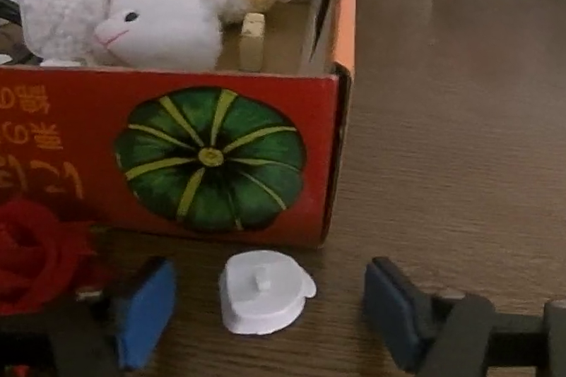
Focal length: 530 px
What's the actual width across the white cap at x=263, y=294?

1.2 inches

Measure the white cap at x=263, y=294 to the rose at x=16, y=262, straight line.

It's about 2.9 inches.

